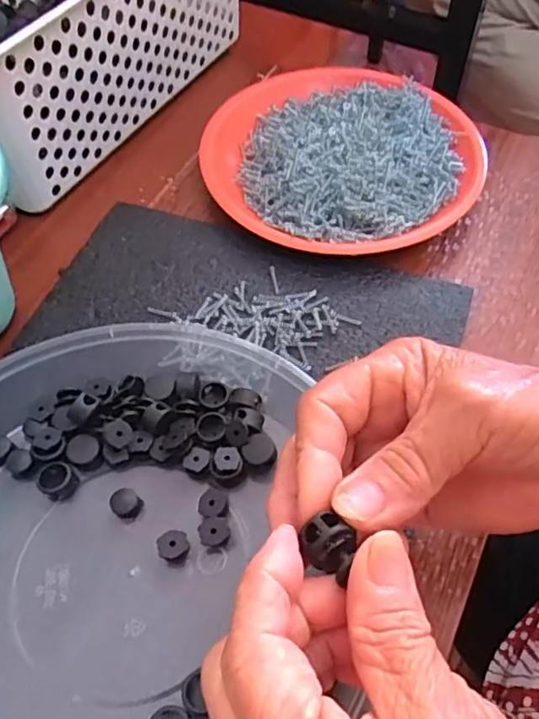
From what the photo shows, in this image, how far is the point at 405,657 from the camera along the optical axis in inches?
5.68

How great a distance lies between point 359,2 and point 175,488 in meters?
0.543

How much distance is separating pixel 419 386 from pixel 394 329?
0.142 m

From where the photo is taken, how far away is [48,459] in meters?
0.291

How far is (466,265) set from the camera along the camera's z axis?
372 mm

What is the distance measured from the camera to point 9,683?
0.245 meters

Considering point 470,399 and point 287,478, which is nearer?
point 470,399

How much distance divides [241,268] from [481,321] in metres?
0.156

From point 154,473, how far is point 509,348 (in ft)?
0.742

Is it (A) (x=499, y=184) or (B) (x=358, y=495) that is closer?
(B) (x=358, y=495)

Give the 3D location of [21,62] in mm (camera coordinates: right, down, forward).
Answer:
(-137, -165, 344)

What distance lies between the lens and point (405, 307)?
1.147 feet

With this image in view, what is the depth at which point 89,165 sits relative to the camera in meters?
0.430

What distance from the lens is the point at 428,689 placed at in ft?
0.439

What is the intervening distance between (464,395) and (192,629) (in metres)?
0.163

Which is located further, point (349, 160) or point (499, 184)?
point (499, 184)

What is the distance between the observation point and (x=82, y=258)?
1.268 feet

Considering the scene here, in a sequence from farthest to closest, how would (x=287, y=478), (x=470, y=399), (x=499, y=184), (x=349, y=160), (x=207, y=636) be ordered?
(x=499, y=184) → (x=349, y=160) → (x=207, y=636) → (x=287, y=478) → (x=470, y=399)

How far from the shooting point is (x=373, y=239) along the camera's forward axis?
366 millimetres

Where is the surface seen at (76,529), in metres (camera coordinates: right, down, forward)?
(-0.094, 0.084, 0.283)

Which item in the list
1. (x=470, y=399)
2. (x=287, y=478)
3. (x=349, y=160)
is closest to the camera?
(x=470, y=399)

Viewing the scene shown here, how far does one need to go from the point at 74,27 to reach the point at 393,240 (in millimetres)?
228

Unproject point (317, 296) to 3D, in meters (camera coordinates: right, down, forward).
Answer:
(0.030, -0.037, 0.354)
